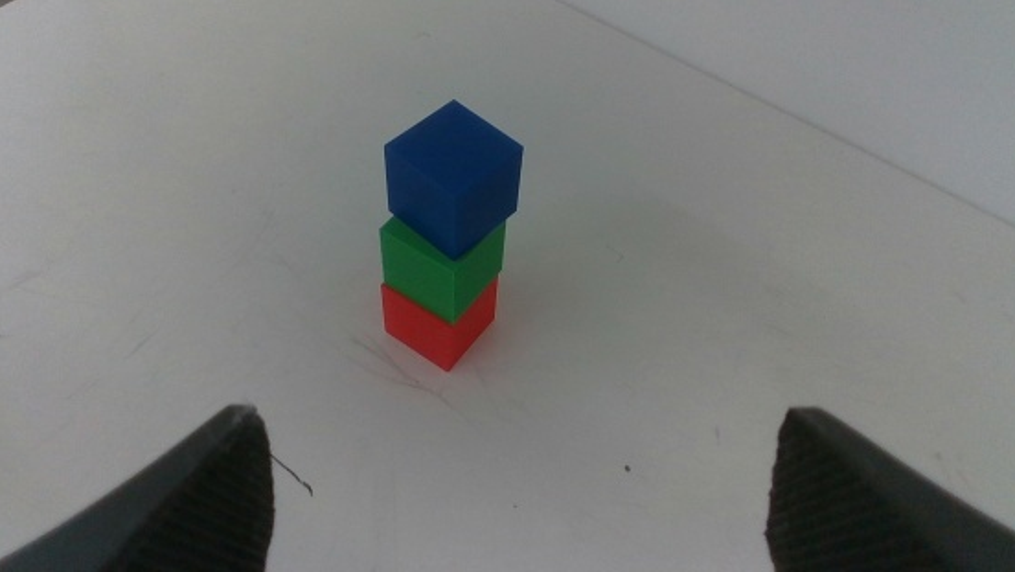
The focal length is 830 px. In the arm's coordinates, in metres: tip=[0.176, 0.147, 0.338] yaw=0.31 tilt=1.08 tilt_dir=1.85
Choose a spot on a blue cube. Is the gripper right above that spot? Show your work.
Blue cube: at (451, 159)
Where the gripper would land: below the image
Error right in the image: about -0.014 m
Error up in the image: about 0.243 m
Image right, in the arm's axes = (cos(yaw), sin(yaw)) = (cos(0.31), sin(0.31)) = (0.952, 0.305)
Image up, in the arm's axes = (-sin(yaw), cos(yaw)) = (-0.305, 0.952)
Move = error right * image right + error up * image up = -0.014 * (0.952, 0.305) + 0.243 * (-0.305, 0.952) = (-0.087, 0.227) m
Goal = tip + move = (0.176, 0.147) + (-0.087, 0.227) = (0.089, 0.374) m
Length of the move = sqrt((-0.087)^2 + 0.227^2) = 0.243 m
Lined up (within 0.02 m)? 0.243 >= 0.02, so no
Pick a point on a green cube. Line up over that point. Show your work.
Green cube: at (442, 284)
Where the gripper would land: below the image
Error right in the image: about -0.016 m
Error up in the image: about 0.223 m
Image right, in the arm's axes = (cos(yaw), sin(yaw)) = (cos(0.31), sin(0.31)) = (0.952, 0.305)
Image up, in the arm's axes = (-sin(yaw), cos(yaw)) = (-0.305, 0.952)
Move = error right * image right + error up * image up = -0.016 * (0.952, 0.305) + 0.223 * (-0.305, 0.952) = (-0.083, 0.207) m
Goal = tip + move = (0.176, 0.147) + (-0.083, 0.207) = (0.093, 0.354) m
Length of the move = sqrt((-0.083)^2 + 0.207^2) = 0.223 m
Lined up already (within 0.02 m)? 0.223 >= 0.02, so no
